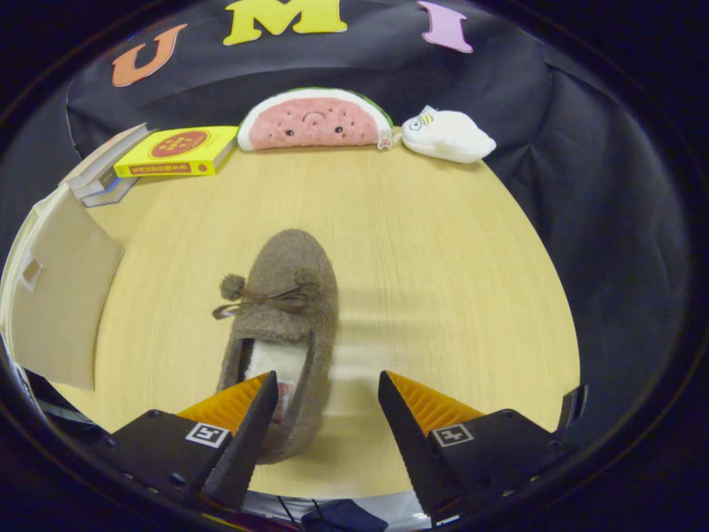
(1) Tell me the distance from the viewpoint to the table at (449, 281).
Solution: around 272 mm
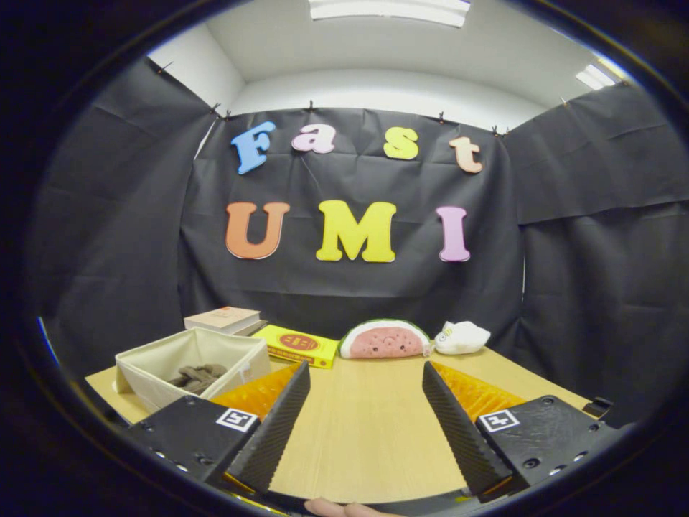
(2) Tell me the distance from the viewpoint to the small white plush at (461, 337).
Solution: around 653 mm
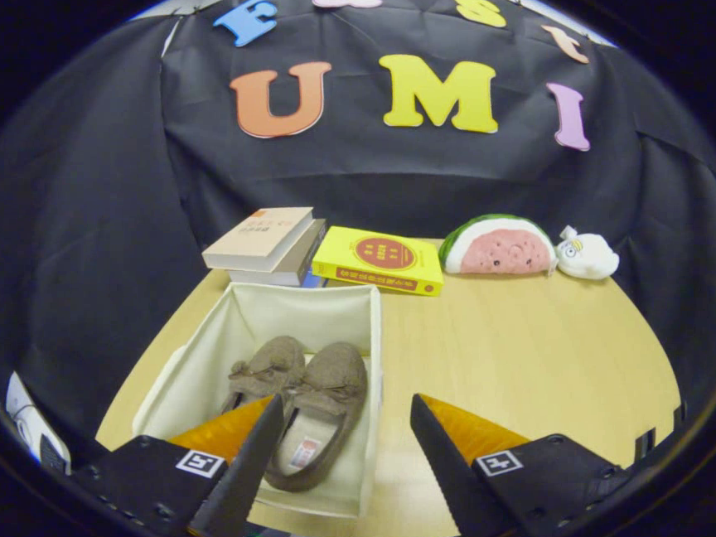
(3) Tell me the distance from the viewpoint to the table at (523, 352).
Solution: around 374 mm
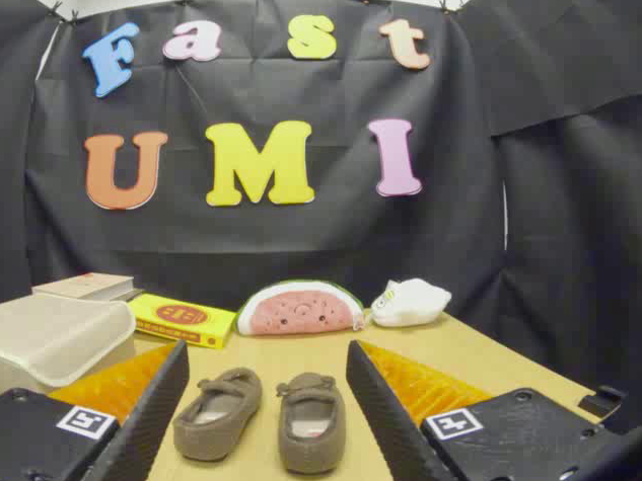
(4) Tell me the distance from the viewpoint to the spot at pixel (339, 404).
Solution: around 348 mm
